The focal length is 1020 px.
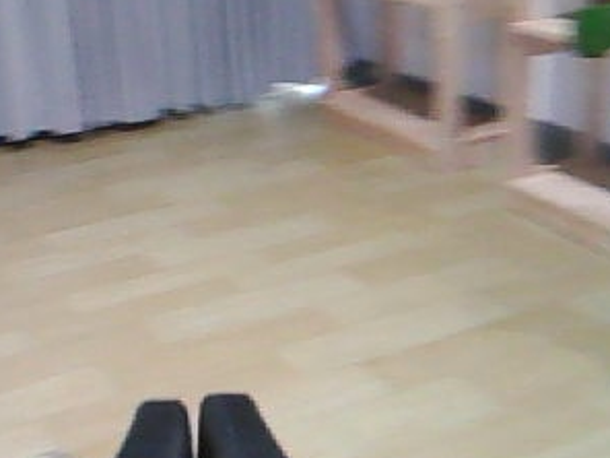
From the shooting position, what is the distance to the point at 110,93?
300.8cm

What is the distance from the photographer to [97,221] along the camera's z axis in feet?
7.884

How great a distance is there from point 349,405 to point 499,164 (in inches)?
56.37

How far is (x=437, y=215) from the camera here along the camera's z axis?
2.340 metres

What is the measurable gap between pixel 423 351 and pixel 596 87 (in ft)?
3.960

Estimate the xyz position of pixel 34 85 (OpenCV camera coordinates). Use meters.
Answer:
(-0.775, -0.413, 2.870)

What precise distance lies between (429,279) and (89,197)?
95.1cm

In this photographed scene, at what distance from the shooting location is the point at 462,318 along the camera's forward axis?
1900 mm

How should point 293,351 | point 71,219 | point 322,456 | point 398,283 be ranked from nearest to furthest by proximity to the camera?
point 322,456 < point 293,351 < point 398,283 < point 71,219

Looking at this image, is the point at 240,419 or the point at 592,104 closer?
the point at 240,419

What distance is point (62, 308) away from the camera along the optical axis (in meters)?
1.989

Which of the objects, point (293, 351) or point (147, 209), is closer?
point (293, 351)

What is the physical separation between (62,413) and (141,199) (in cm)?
96.6

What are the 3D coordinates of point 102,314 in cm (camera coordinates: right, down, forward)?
(-39.3, 16.7, 196.6)

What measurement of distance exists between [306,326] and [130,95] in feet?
4.553

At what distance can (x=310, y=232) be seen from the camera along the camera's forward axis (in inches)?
90.04

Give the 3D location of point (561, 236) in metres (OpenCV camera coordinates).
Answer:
(0.597, 0.016, 2.495)

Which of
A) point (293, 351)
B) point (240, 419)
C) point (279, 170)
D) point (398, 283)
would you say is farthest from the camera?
point (279, 170)

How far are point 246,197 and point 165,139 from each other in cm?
56.9

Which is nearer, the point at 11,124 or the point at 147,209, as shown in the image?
the point at 147,209

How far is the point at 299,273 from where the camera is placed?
6.882 feet

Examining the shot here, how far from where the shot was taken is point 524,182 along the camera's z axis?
8.680 ft

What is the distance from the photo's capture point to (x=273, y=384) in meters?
1.705
